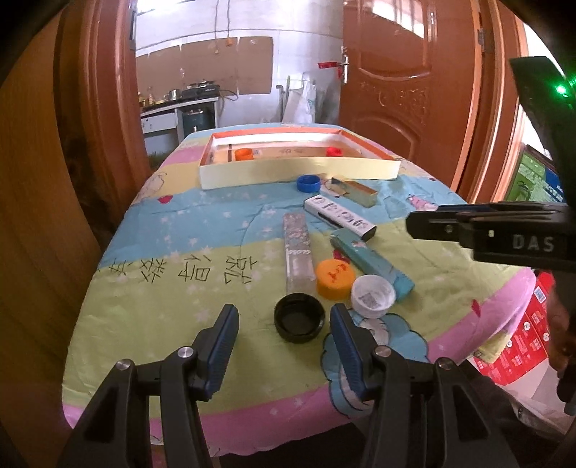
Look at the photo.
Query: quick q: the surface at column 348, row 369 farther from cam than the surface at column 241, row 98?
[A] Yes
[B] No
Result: B
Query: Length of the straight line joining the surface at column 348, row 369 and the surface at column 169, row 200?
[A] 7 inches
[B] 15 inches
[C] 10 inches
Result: C
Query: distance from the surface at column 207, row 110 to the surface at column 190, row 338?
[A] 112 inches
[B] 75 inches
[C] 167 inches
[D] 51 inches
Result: B
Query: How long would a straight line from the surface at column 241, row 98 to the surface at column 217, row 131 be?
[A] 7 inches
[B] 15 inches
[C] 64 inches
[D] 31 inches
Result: C
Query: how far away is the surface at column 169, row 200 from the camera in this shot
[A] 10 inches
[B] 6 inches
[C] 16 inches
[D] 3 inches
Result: A
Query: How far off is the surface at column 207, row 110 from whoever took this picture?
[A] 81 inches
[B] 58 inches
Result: B
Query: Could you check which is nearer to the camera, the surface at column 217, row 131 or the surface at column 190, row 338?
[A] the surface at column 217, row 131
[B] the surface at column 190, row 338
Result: B
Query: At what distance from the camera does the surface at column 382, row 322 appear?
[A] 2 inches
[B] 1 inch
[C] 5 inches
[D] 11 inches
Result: C
